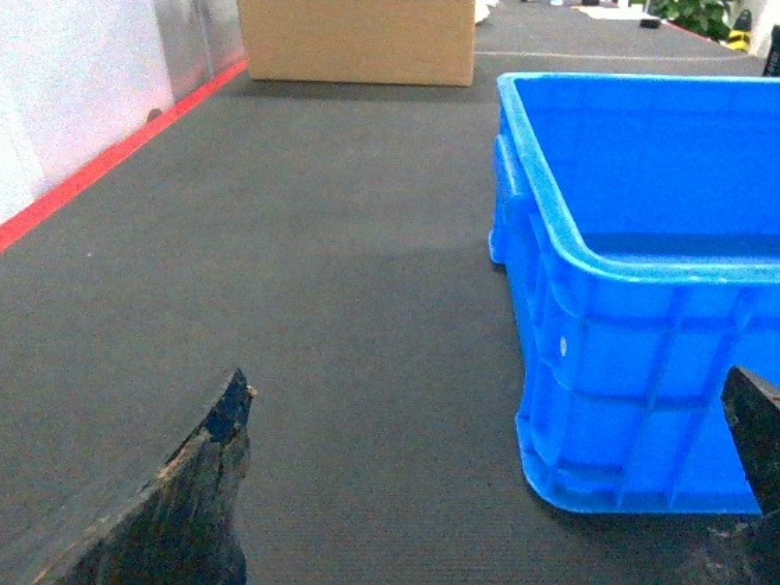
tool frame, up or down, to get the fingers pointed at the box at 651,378 Down.
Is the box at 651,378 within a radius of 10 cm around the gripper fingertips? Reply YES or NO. NO.
